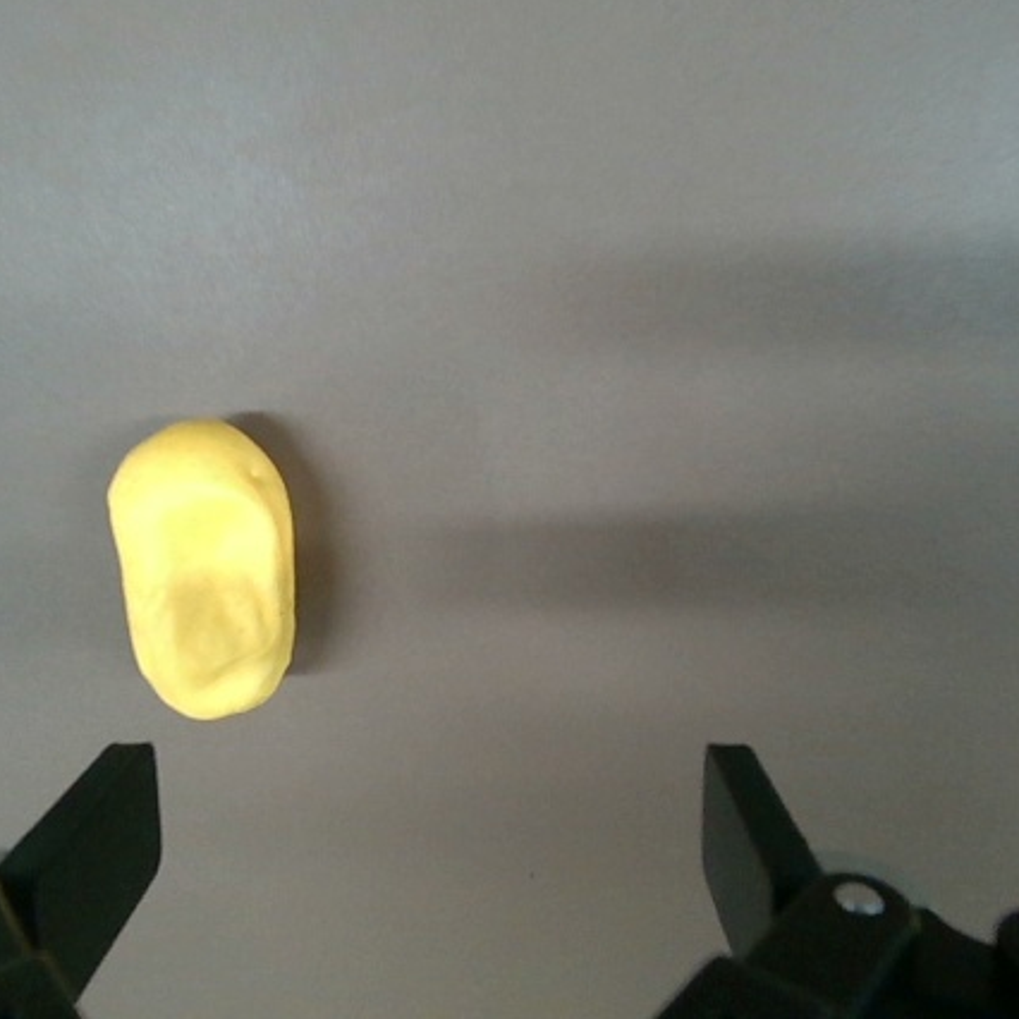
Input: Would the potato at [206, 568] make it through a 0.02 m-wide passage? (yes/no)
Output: No
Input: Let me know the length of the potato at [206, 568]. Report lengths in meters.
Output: 0.087
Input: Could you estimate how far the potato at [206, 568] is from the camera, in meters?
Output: 0.263
